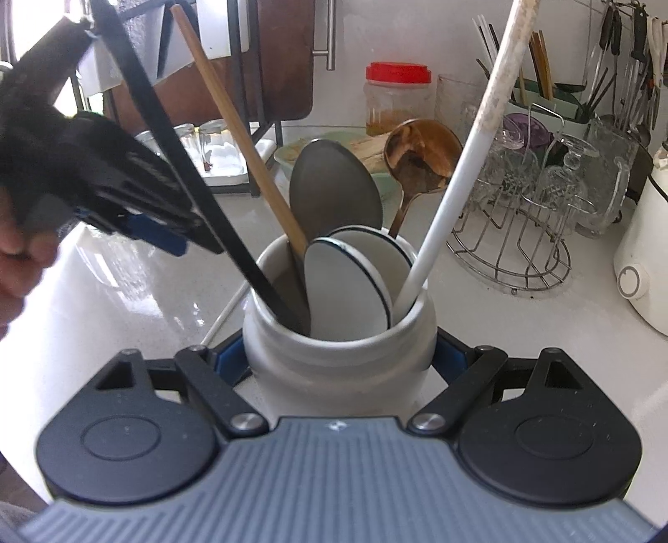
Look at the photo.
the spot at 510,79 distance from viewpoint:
2.4 in
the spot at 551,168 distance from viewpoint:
10.9 in
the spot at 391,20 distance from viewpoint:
14.2 in
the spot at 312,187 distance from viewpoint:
4.4 in
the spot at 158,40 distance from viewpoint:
10.8 in
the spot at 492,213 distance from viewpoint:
13.9 in
